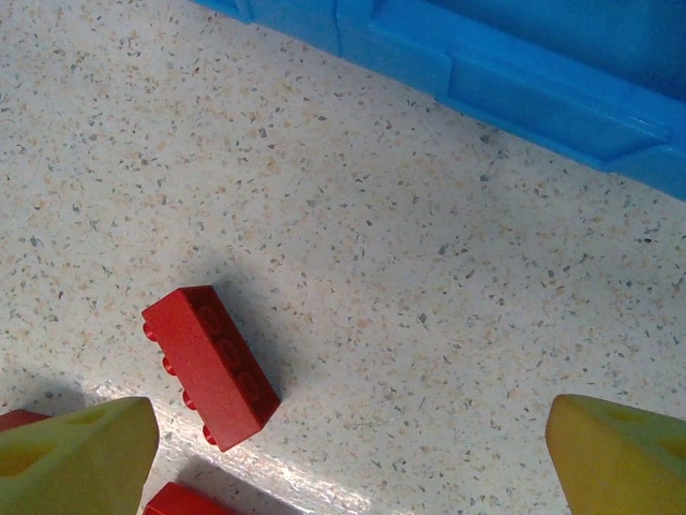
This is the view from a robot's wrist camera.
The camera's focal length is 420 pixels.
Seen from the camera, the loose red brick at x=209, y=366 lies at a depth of 16.2cm.
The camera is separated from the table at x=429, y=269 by 18.7cm.
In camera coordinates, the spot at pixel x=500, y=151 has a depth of 18.5cm.
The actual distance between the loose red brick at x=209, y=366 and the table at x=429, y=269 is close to 10.0cm.
